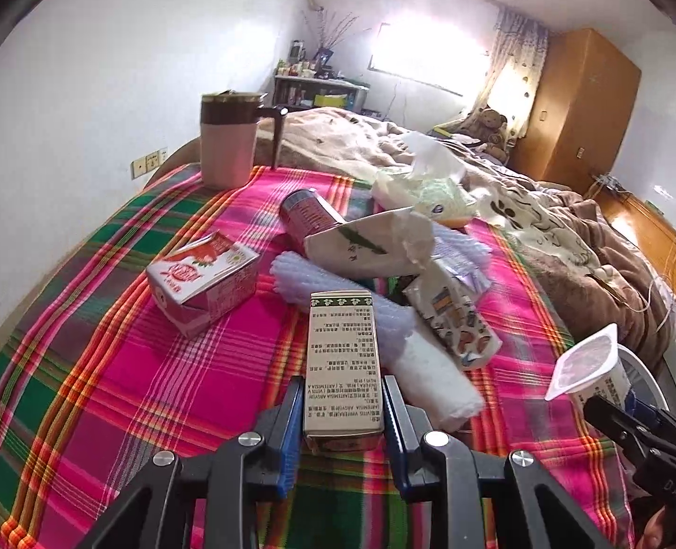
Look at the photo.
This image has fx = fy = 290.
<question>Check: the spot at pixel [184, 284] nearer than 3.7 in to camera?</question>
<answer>no</answer>
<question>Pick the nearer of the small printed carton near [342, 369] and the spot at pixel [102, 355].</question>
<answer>the small printed carton near [342, 369]</answer>
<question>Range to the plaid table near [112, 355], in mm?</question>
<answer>152 mm</answer>
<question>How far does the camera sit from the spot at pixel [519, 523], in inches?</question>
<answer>1.4 in</answer>
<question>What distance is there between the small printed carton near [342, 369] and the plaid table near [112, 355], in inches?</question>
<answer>6.6 in</answer>
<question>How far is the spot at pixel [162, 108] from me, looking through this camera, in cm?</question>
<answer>105.9 cm</answer>
